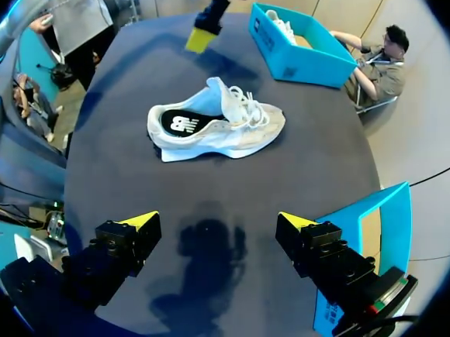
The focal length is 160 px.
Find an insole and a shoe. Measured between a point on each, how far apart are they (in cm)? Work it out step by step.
Insole: at (184, 124), depth ≈ 29.4 cm
Shoe: at (247, 132), depth ≈ 30.8 cm
Difference in the image plane ≈ 11.8 cm
Depth difference = 30.8 − 29.4 = 1.4 cm
Straight-line distance = √(difference in the image plane² + depth difference²) = √(11.8² + 1.4²) = 11.9 cm
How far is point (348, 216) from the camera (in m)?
0.307
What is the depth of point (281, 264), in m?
0.278
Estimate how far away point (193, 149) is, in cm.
31.0
